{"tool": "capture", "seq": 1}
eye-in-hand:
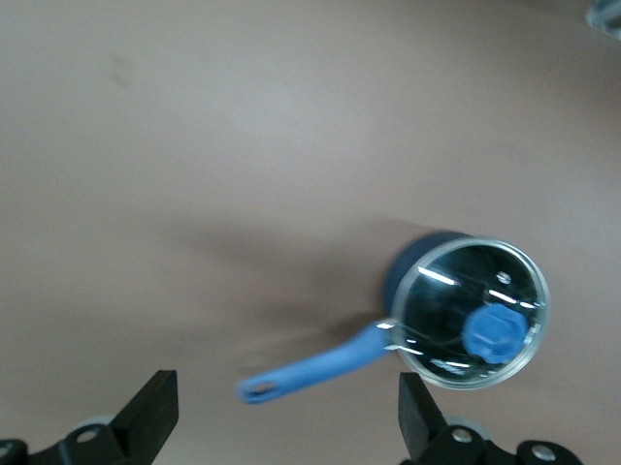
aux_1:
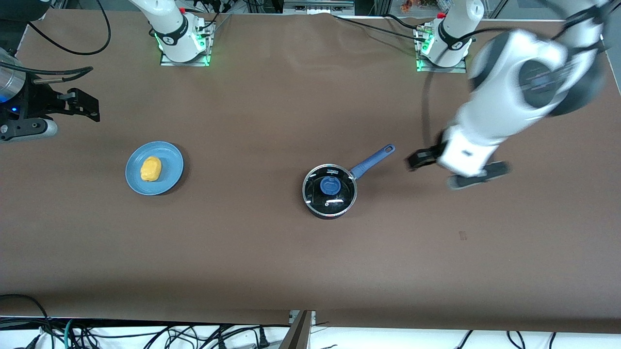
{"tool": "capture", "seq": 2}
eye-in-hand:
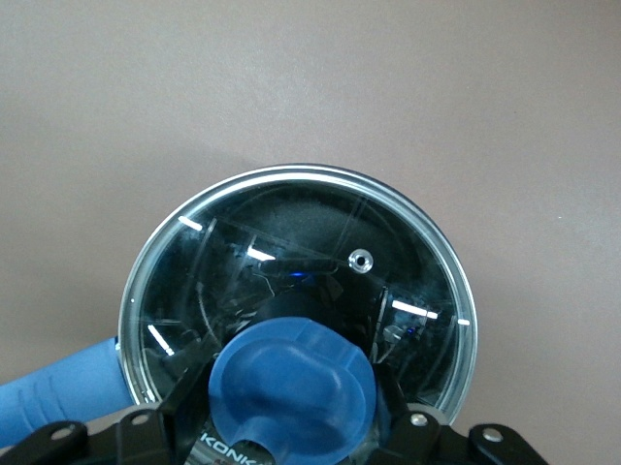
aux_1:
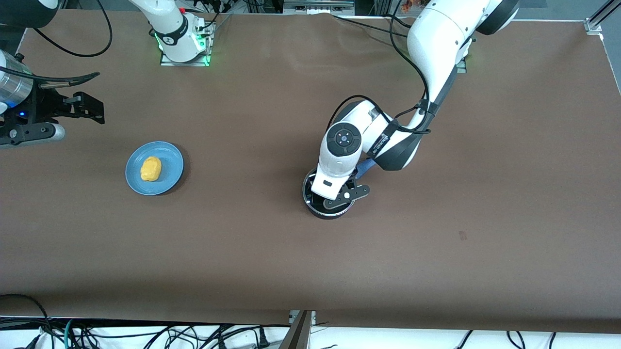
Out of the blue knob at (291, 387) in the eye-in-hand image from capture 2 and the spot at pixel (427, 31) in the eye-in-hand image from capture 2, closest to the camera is the blue knob at (291, 387) in the eye-in-hand image from capture 2.
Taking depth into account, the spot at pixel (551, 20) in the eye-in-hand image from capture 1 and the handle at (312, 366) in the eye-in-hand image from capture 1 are 48.3 cm apart.
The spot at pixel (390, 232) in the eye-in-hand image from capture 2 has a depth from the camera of 18.2 cm.
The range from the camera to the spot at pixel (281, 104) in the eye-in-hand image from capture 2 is 25.2 cm.
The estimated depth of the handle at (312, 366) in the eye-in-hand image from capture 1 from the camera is 39.1 cm.
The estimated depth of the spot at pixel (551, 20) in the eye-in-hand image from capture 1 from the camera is 43.9 cm.
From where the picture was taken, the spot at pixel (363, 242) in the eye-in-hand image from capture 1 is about 47.1 cm away.
